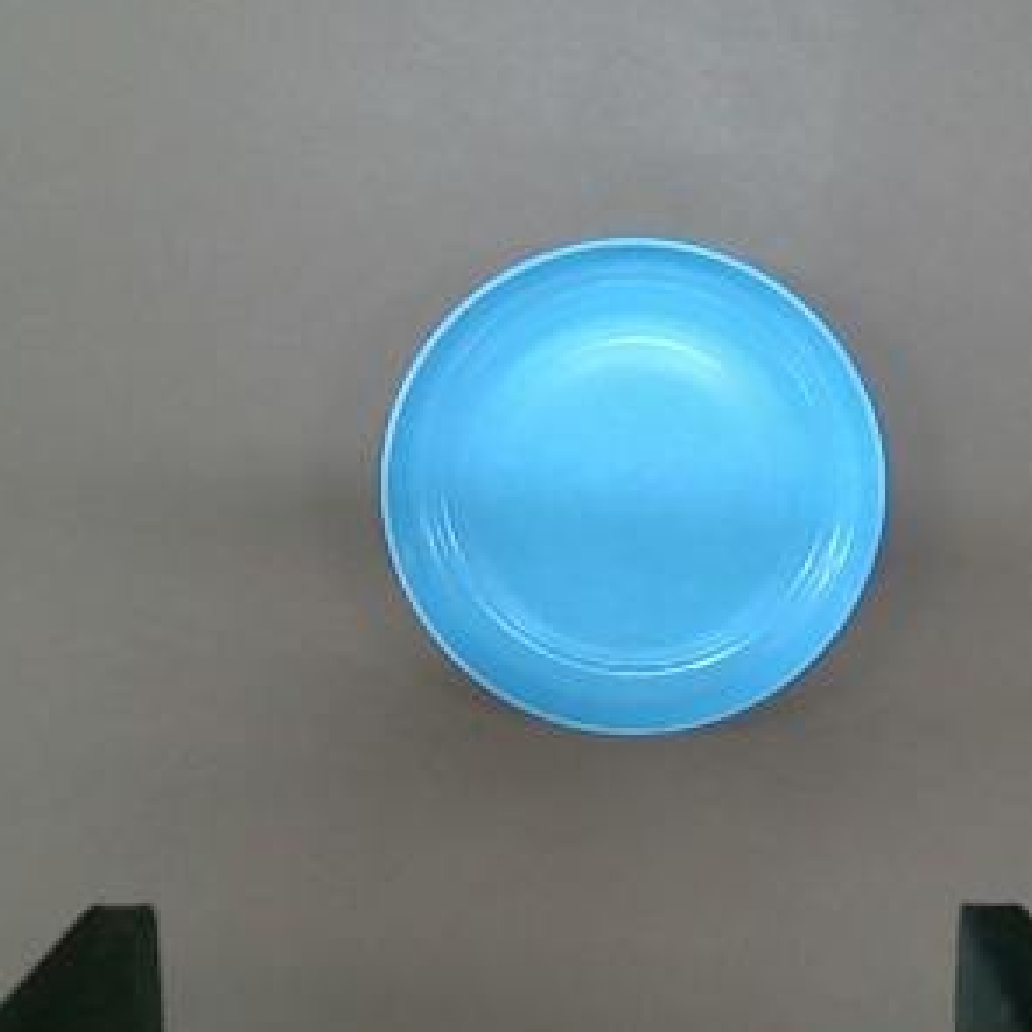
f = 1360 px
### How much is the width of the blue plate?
20 cm

